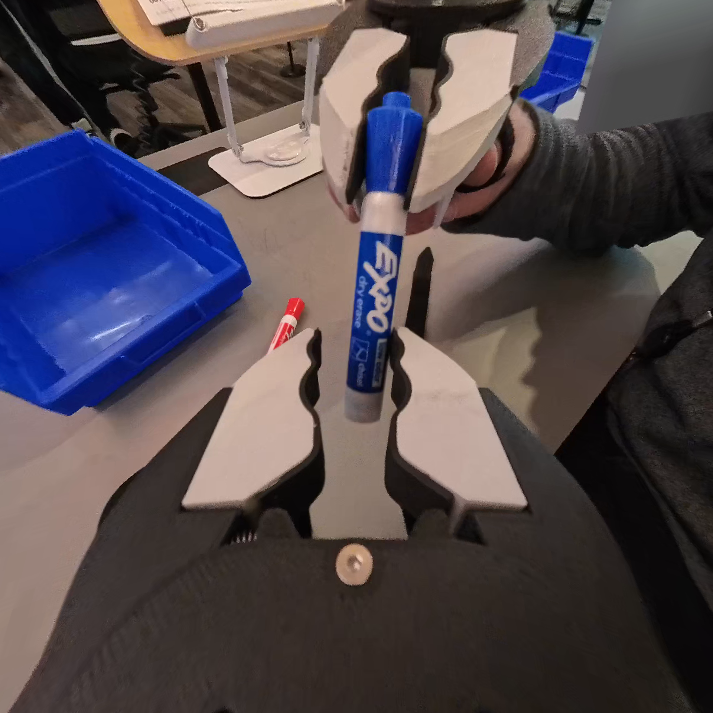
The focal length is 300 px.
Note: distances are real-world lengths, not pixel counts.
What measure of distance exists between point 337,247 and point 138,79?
1.525 meters

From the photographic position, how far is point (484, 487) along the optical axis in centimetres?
6.4

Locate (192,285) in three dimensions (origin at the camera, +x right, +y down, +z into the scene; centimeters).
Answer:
(-20.0, -8.6, 36.6)

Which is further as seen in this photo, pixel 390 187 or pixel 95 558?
pixel 390 187

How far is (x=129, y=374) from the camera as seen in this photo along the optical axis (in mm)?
286

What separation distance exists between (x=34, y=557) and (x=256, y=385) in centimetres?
28.7

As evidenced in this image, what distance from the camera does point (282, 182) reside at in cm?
47.8

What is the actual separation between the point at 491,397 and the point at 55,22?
2.504m

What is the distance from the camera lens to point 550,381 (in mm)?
294

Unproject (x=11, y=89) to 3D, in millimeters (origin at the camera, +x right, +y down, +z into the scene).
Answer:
(-2976, -2303, 2582)

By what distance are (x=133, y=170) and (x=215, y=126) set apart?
76.09 inches

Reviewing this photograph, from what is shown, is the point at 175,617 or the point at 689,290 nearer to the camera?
the point at 175,617

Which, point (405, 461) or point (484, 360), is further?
point (484, 360)

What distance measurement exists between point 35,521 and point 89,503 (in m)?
0.039

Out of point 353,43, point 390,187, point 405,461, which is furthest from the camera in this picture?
point 353,43

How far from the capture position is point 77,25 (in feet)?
4.762

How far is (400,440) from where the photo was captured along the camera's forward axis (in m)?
0.074

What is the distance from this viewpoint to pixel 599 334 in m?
0.322

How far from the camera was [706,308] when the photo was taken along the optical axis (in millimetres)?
262

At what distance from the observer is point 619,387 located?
31.0 centimetres

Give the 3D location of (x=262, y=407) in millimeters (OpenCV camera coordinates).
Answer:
(-26, 14, 84)

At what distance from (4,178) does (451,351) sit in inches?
21.11

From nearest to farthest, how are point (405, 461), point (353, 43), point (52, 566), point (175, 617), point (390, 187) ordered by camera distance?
point (175, 617) → point (405, 461) → point (390, 187) → point (353, 43) → point (52, 566)
